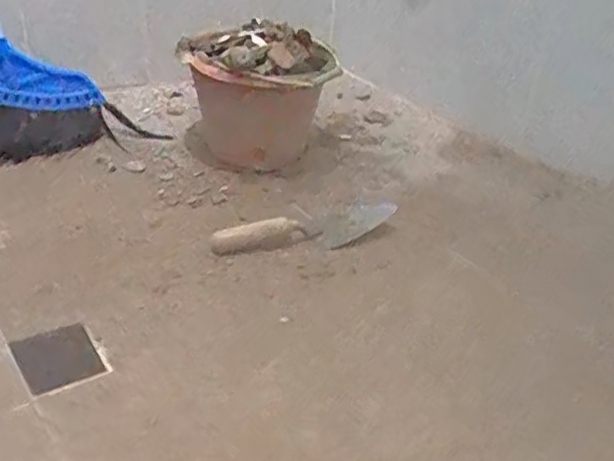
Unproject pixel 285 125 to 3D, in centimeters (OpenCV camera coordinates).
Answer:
(-3.9, -19.1, 118.6)

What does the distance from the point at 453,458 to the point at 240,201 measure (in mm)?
628

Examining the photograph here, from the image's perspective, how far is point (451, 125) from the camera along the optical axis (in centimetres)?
135.8

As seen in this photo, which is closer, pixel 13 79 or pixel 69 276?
pixel 69 276

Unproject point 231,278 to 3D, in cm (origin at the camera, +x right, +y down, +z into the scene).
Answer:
(-10.5, 6.6, 89.9)

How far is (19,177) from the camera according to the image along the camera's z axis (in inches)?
44.08

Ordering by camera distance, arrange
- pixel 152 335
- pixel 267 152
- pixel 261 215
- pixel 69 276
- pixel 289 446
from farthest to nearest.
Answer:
pixel 267 152 → pixel 261 215 → pixel 69 276 → pixel 152 335 → pixel 289 446

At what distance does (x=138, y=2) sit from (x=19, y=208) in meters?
0.67

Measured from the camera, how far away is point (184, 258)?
0.92m

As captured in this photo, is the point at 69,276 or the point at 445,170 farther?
the point at 445,170

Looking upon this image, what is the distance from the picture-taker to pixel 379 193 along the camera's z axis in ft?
3.71

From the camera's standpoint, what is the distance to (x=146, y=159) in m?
1.18

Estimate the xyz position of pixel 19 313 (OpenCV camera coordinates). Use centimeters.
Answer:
(-35.4, 10.3, 79.8)

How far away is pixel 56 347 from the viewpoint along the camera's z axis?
756 millimetres

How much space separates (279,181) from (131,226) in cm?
28.1

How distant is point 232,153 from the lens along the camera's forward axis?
3.720 ft

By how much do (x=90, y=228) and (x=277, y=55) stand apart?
0.42m

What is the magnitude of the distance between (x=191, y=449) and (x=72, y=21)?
1.27m

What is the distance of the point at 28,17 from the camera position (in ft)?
4.93

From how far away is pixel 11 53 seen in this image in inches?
47.47

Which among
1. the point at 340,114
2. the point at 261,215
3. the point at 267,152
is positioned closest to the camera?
the point at 261,215

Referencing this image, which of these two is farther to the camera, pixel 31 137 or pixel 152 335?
pixel 31 137

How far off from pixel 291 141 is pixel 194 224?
29.5cm
